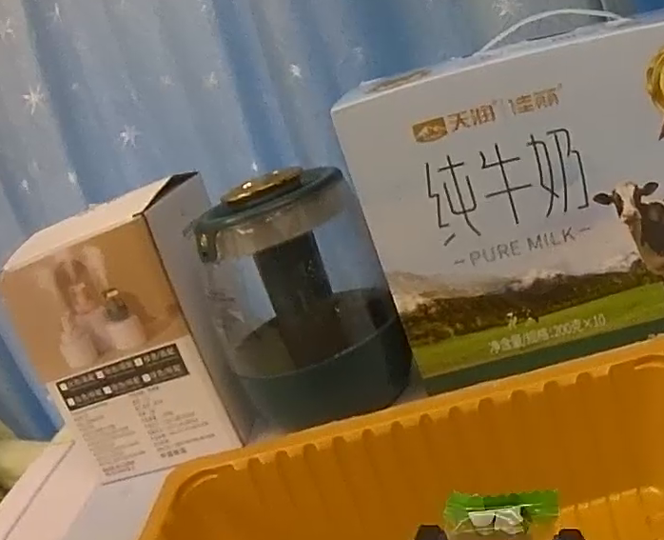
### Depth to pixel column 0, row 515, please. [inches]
21.6 in

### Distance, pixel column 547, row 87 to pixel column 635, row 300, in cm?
14.4 cm

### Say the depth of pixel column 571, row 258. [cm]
41.0 cm

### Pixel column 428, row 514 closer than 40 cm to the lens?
yes

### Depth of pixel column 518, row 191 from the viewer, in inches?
15.9 in

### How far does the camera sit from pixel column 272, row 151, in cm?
78.9 cm

